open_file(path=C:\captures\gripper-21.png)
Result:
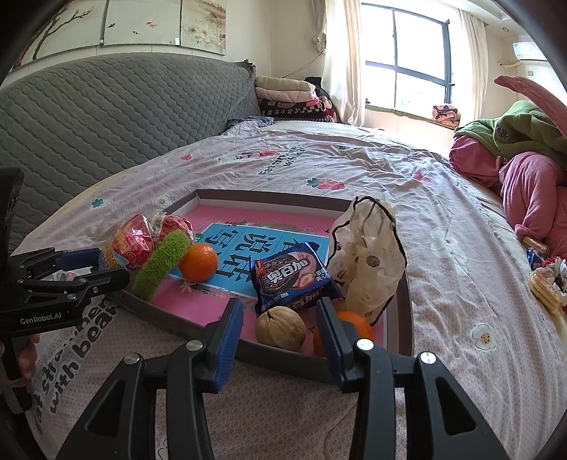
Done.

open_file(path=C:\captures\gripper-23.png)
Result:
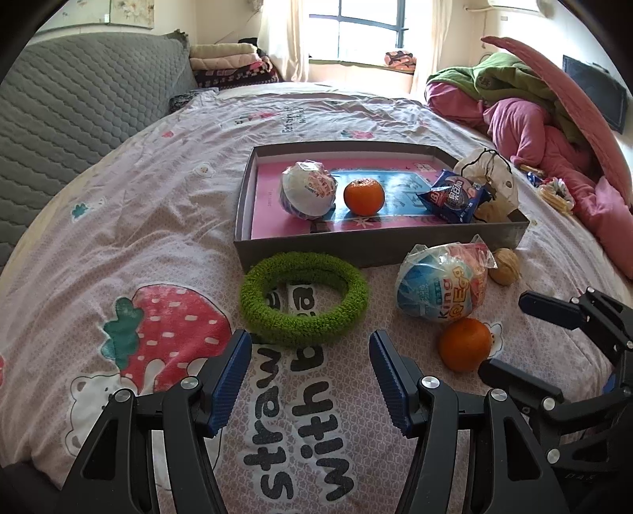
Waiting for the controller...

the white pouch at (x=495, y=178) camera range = 0.203 m
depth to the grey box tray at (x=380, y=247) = 0.180 m
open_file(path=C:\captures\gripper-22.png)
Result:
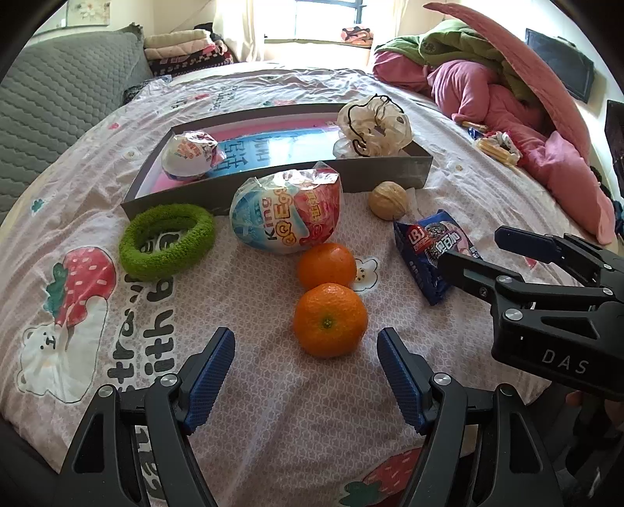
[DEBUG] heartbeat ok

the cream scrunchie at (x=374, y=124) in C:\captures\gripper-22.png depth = 0.229 m
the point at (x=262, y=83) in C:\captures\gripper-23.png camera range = 1.423 m
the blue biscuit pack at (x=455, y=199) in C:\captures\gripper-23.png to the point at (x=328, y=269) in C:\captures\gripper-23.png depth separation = 0.042 m
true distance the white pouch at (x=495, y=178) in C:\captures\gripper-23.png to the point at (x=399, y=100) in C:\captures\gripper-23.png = 0.824 m
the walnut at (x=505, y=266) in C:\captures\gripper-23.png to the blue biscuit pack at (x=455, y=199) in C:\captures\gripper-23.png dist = 0.083 m
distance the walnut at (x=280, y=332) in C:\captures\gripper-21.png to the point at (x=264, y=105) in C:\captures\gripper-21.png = 1.992 m
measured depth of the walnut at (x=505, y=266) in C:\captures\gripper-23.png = 0.165 m
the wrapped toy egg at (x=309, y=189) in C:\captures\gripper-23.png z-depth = 0.189 m
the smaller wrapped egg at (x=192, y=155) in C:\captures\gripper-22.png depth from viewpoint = 0.189 m
